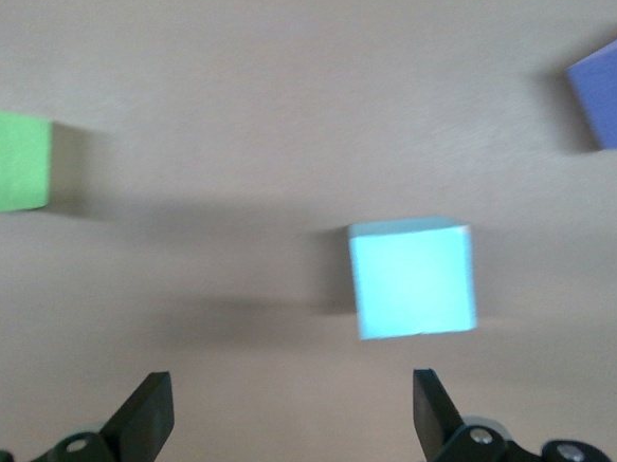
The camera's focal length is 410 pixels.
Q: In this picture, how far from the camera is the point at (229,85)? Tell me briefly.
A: Roughly 268 mm.
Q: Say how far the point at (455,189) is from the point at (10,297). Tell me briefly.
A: Best guess: 321 mm.
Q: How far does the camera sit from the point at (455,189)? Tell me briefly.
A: It's about 266 mm away.
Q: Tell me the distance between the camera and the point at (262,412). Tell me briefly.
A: Roughly 297 mm from the viewpoint.
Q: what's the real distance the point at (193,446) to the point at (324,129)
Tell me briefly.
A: Just about 248 mm.
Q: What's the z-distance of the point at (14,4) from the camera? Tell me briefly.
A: It's about 271 mm away.
